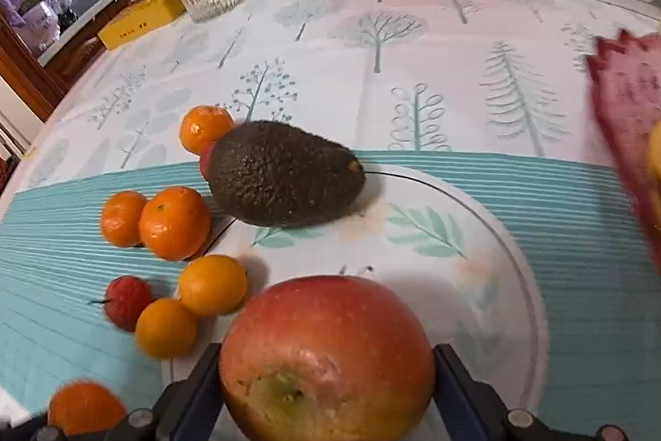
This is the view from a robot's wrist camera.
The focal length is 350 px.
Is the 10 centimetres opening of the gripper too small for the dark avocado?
No
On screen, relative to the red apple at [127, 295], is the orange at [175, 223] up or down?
Up
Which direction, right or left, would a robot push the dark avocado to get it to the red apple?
Left
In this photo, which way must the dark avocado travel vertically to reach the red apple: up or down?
Down
